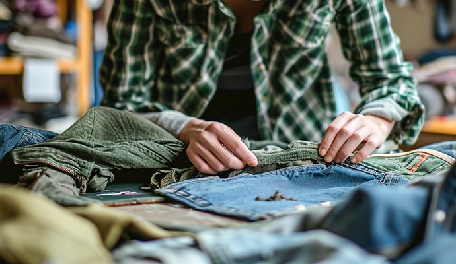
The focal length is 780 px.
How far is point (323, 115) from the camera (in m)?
1.986
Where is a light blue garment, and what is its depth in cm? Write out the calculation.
Location: (282, 181)
Opposite edges: (157, 191), (407, 179)
Apparent size = √((407 − 157)² + (191 − 179)²) = 250 px
True size ≈ 43.0 cm
Depth = focal length × true size / apparent size = 780 × 43.0 / 250 = 134.2 cm
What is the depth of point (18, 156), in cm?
138.0
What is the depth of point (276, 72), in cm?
190.9
